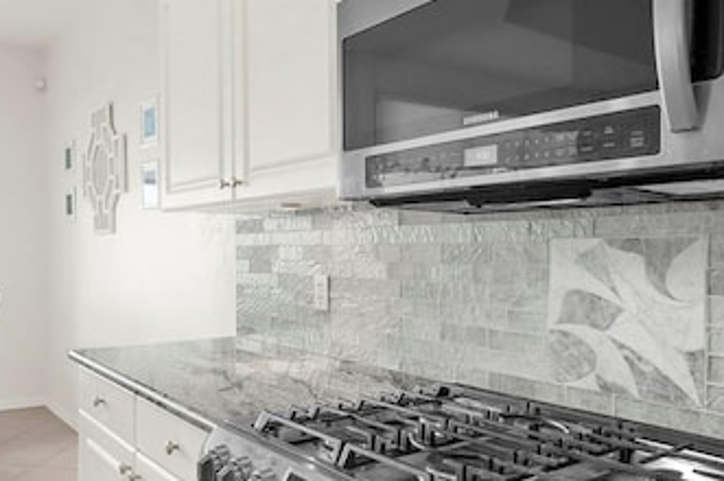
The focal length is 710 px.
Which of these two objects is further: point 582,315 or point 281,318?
point 281,318

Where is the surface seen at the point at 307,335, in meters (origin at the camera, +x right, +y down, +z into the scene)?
(-0.18, 0.30, 2.25)

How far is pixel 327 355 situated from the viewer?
216cm

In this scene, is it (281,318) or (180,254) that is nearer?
(281,318)

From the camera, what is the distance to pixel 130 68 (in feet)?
12.2

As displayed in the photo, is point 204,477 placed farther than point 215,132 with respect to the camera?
No

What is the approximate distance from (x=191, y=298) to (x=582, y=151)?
2.32 metres

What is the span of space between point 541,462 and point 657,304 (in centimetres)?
43

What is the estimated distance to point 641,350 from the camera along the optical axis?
4.49 feet

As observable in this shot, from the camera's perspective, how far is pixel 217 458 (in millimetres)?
1266

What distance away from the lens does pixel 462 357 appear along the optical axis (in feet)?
5.63

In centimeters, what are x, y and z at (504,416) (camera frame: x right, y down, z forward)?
(26, 33, 137)

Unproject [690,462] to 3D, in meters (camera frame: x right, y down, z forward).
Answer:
(0.48, 0.33, 1.11)

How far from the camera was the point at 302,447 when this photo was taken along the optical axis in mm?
1204

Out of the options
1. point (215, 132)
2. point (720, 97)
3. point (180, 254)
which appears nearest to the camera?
point (720, 97)

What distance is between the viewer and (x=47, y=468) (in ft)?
12.1

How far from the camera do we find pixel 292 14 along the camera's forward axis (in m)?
1.73

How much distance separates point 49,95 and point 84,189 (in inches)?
48.2

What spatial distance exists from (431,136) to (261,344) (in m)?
1.34

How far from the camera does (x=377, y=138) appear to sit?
55.7 inches

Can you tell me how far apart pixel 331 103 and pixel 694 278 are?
0.80 meters

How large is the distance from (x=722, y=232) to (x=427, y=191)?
0.49 m

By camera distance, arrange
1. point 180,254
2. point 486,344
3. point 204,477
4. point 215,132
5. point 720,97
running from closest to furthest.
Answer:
1. point 720,97
2. point 204,477
3. point 486,344
4. point 215,132
5. point 180,254
